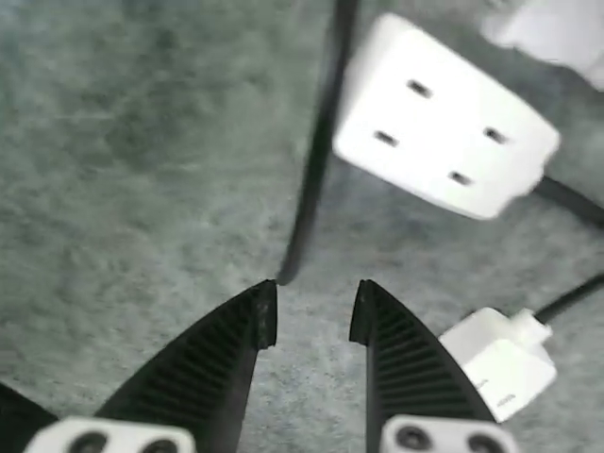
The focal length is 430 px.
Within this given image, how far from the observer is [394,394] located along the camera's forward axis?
8.6 cm

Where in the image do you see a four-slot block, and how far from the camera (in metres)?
[444, 151], 0.110 metres

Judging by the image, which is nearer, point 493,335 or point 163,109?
point 163,109

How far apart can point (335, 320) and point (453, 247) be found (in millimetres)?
49

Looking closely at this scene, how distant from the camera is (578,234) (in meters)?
0.143

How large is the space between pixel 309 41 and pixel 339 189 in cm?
4.3

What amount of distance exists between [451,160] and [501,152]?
0.013 m

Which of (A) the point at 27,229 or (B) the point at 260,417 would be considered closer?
(A) the point at 27,229

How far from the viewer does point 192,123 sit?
0.388ft

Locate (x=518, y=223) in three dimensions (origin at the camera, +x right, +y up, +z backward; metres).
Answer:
(0.072, 0.000, -0.140)

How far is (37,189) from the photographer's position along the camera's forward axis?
13.0 cm

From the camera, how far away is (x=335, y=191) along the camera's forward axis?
0.131m

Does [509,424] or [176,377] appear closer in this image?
[176,377]

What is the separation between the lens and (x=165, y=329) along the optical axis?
16.0cm

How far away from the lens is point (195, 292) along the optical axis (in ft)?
0.493

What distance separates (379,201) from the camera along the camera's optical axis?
135mm

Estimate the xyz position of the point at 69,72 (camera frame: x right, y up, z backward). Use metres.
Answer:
(-0.060, 0.039, -0.112)

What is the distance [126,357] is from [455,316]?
0.126m
